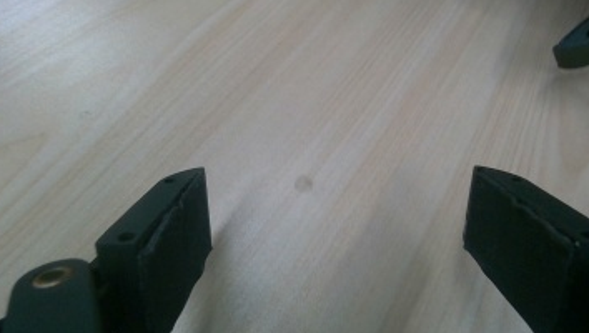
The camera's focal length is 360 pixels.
How far does the camera sit from the point at (79, 247) (cm)?

11.0 cm

I'm trying to figure out how much farther back the point at (9, 290) is than the point at (103, 247). Any idea (cm)?

4.1 cm

Need to know if the point at (456, 182) is further from the camera than the point at (548, 253). Return a boolean.

true

